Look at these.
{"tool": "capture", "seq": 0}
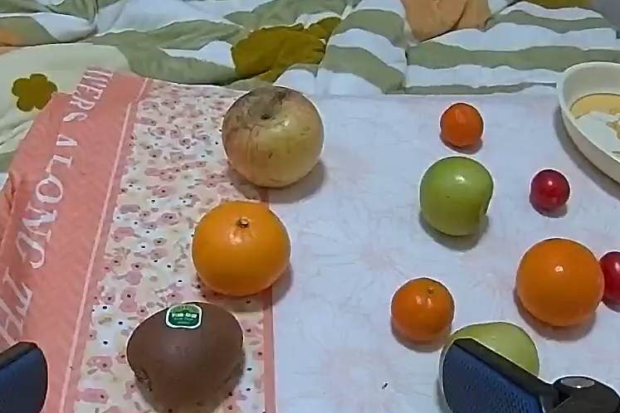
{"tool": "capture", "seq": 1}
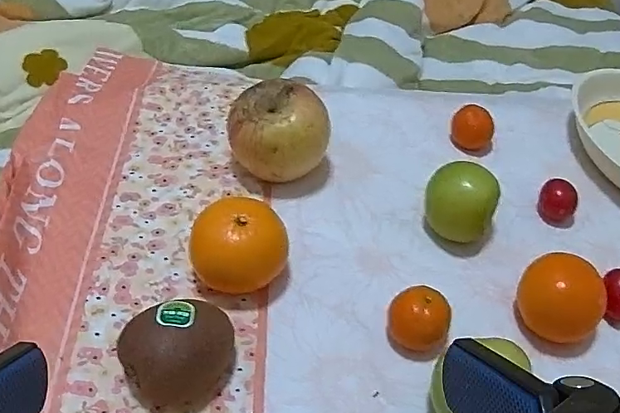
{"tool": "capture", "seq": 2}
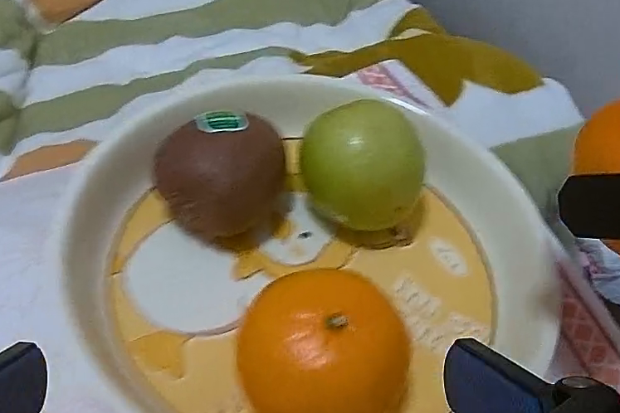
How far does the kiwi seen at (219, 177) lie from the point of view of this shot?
From the lens, the kiwi seen at (219, 177) is about 0.245 m away.
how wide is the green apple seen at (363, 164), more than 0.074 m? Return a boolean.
false
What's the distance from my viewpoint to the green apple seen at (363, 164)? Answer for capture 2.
The estimated depth of the green apple seen at (363, 164) from the camera is 0.246 m.
